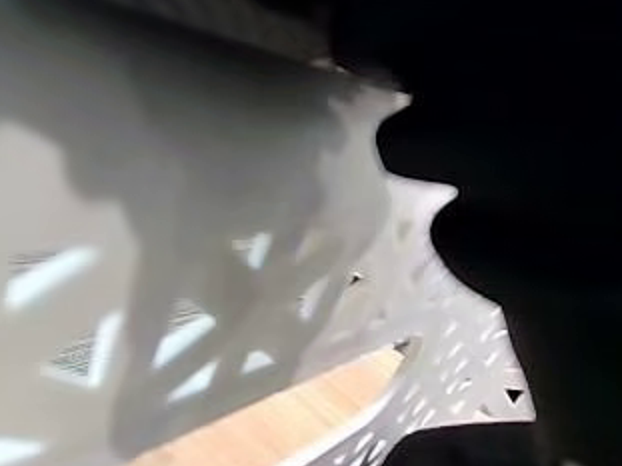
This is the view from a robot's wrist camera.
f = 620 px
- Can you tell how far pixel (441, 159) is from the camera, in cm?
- The camera is 6 centimeters from pixel (441, 159).
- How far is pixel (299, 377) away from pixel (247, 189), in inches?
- My estimate is 2 inches.
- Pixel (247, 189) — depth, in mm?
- Close to 82 millimeters.
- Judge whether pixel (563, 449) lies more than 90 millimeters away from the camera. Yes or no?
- no
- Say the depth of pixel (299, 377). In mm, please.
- That's 112 millimeters.
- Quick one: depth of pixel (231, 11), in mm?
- Roughly 73 millimeters.
